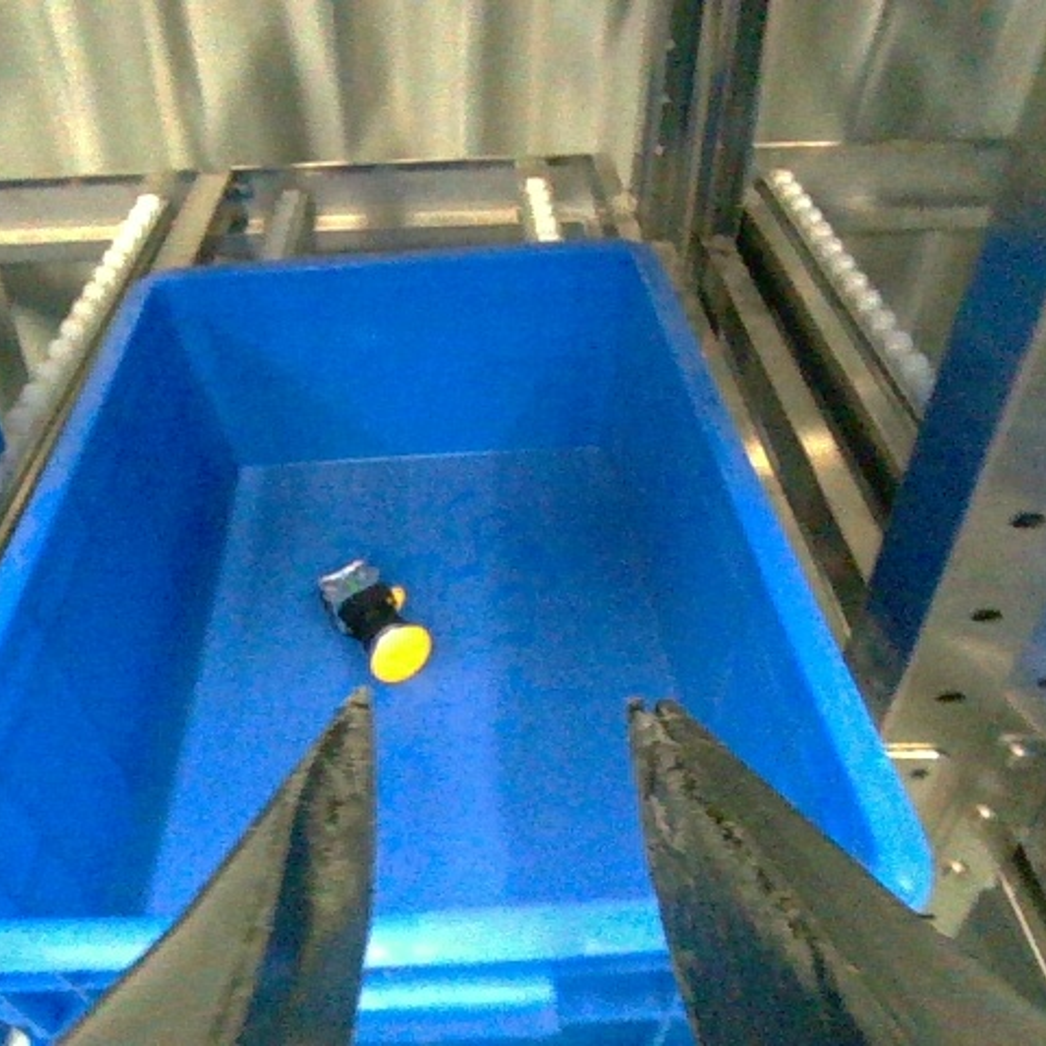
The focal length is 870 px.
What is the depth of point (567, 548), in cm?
59.7
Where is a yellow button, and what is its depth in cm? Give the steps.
Position in the image: (402, 648)
Edge pixels: (371, 654), (428, 654)
Apparent size = 428 − 371 = 57 px
True size ≈ 3.4 cm
Distance = focal length × true size / apparent size = 870 × 3.4 / 57 = 51.9 cm
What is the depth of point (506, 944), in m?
0.240
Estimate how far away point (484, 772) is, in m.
0.475
